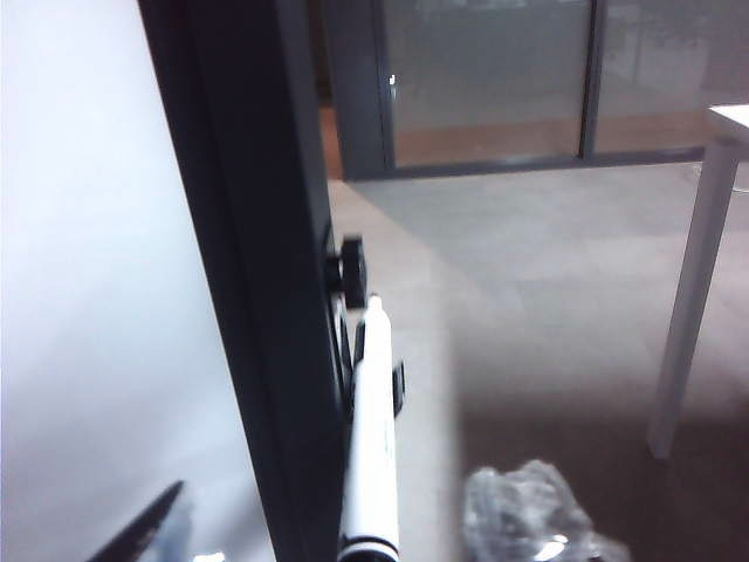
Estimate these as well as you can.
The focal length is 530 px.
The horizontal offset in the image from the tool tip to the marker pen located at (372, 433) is 0.6 centimetres to the right.
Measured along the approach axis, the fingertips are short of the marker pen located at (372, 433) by 4.4 centimetres.
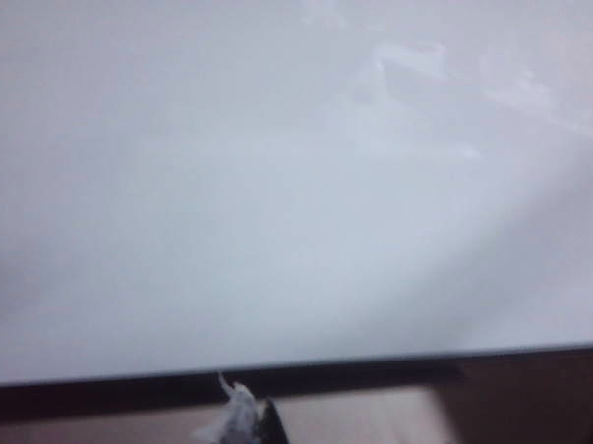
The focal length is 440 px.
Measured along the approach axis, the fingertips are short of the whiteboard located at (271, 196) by 24.8 centimetres.
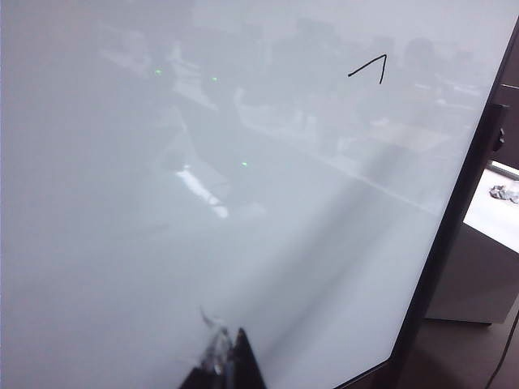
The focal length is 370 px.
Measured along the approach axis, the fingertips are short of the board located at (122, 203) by 17.1 centimetres.
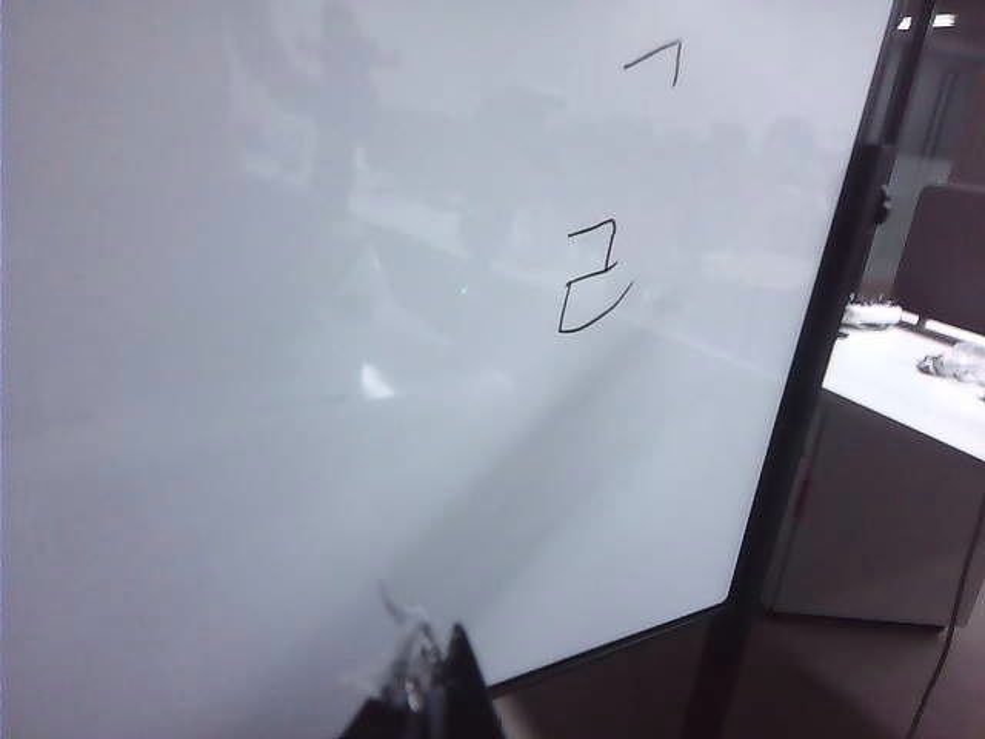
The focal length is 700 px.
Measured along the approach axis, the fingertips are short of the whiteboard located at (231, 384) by 26.8 centimetres.
